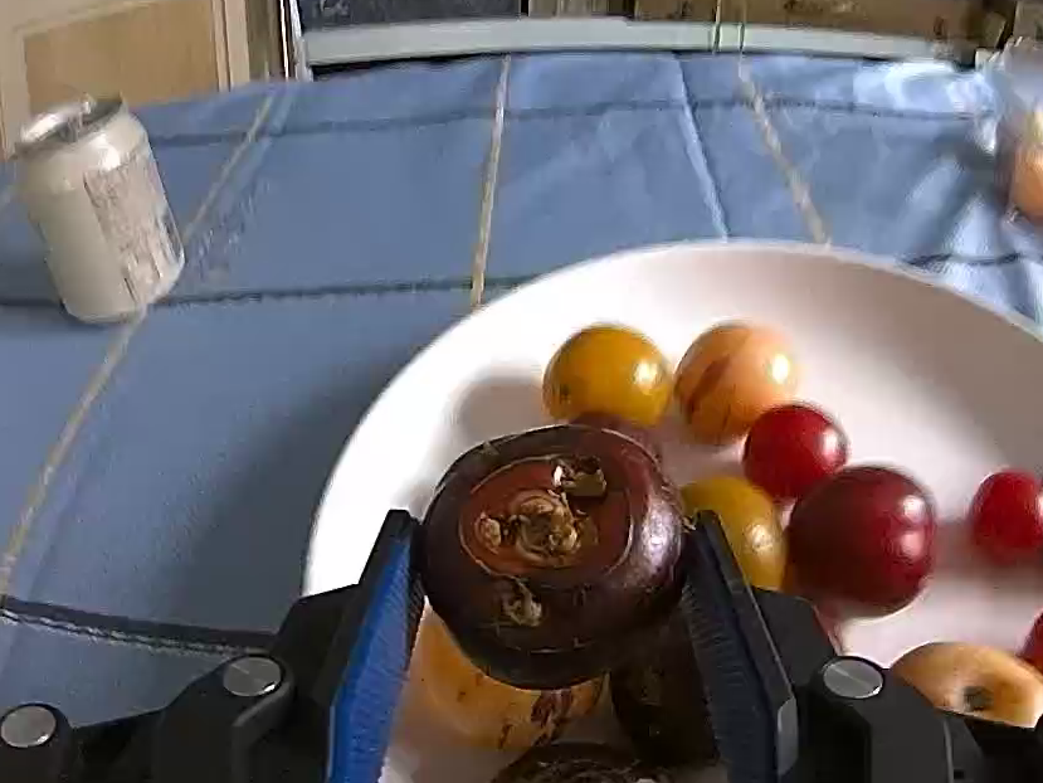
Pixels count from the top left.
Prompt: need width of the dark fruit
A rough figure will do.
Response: 4 centimetres.

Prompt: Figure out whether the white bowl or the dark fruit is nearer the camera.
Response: The dark fruit.

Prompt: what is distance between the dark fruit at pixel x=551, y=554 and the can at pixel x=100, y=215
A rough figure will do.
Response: 27 centimetres.

